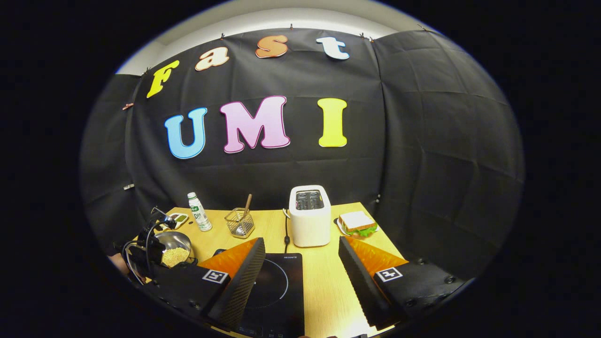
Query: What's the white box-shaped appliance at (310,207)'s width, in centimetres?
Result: About 11.3 cm.
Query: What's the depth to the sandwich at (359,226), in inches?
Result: About 17.7 in.
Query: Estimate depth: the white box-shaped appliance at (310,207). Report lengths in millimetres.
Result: About 447 mm.
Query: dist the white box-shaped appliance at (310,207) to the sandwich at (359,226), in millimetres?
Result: About 187 mm.
